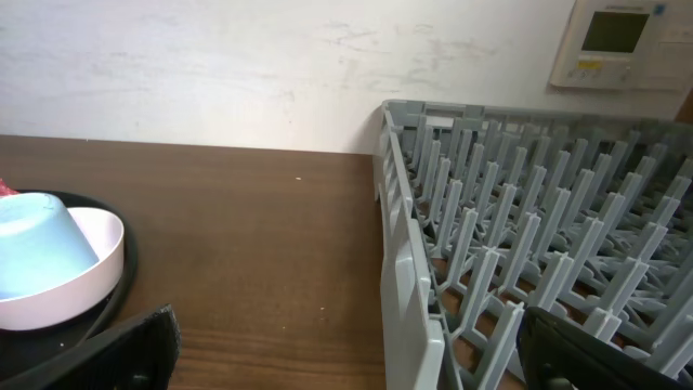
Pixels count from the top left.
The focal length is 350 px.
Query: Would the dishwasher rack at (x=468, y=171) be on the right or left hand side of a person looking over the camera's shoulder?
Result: right
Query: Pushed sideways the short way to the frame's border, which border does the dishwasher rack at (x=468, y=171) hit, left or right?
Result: right
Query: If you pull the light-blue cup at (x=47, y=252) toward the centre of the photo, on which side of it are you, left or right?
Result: right
